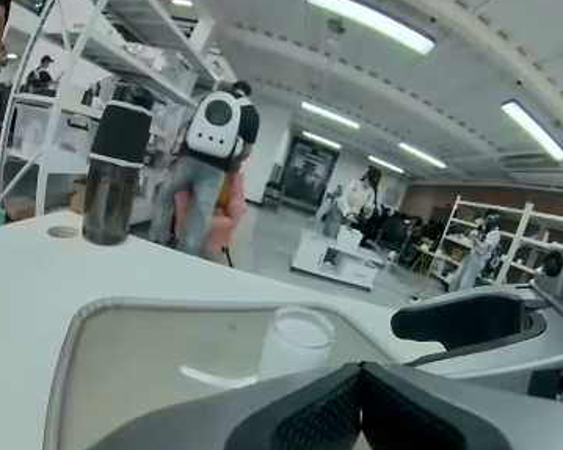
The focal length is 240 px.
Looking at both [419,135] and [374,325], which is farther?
[419,135]

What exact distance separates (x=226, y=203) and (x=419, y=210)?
4.081 metres

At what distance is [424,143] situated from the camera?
13.844 ft

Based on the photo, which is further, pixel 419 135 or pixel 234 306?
pixel 419 135

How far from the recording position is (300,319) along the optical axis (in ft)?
0.657

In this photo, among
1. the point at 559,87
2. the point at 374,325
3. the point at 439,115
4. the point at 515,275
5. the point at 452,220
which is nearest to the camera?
the point at 374,325

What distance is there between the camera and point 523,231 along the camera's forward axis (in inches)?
93.72

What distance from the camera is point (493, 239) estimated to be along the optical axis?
237.0 centimetres

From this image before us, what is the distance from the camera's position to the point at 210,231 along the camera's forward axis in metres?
2.190

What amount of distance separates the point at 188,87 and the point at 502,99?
4111mm

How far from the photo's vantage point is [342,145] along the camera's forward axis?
187.14 inches

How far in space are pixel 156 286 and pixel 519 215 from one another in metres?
4.659

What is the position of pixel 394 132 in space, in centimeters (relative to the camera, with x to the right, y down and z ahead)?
(224.1, -200.8, 443.7)

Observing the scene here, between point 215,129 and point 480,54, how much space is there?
2.601 meters

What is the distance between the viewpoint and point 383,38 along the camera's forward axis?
2.273 metres

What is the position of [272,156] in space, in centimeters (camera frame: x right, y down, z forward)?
(-24.2, -151.5, 533.4)

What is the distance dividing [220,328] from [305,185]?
4.906 meters

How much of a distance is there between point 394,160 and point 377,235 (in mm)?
1685

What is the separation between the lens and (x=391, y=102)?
357.8 cm

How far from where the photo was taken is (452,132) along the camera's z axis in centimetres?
318.4

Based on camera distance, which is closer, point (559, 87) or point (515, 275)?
point (559, 87)

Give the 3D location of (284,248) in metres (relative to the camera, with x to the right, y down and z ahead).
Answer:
(0.038, 0.338, 3.489)

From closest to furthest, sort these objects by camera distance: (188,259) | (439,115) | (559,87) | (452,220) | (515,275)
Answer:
(188,259), (559,87), (515,275), (439,115), (452,220)
